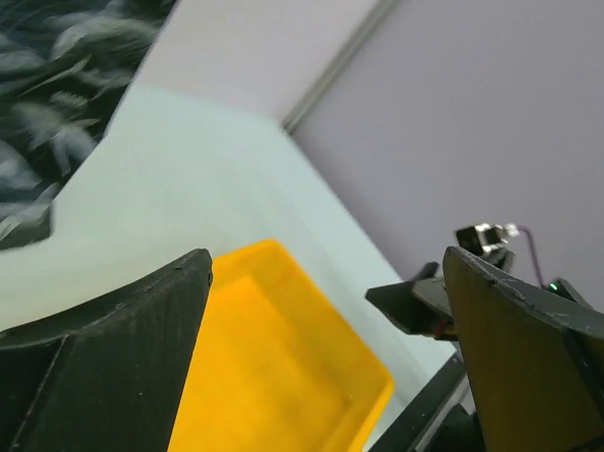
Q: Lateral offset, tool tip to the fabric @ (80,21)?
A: left 18.0 cm
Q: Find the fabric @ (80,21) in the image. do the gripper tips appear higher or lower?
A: lower
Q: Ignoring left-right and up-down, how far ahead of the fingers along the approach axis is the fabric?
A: 20.7 cm
